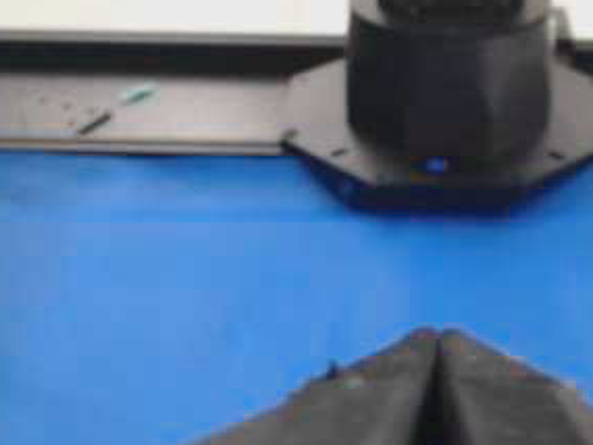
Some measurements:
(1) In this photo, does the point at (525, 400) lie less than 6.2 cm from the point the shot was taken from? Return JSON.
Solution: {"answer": false}
